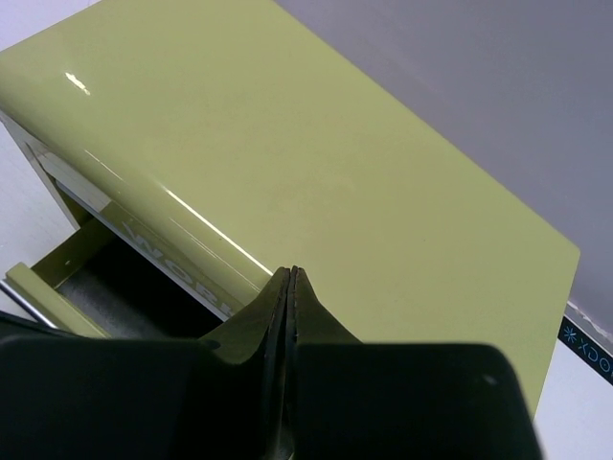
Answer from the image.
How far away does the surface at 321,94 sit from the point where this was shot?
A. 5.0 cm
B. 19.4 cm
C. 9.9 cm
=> B.
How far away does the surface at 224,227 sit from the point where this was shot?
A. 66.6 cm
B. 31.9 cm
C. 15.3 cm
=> C.
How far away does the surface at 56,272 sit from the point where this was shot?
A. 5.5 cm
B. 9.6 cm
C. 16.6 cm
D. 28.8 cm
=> D.
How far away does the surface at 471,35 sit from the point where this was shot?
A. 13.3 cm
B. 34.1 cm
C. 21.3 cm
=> B.
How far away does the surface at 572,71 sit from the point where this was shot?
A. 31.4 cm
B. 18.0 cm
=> A.
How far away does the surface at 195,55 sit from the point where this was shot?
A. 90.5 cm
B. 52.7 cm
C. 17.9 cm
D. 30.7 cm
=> C.
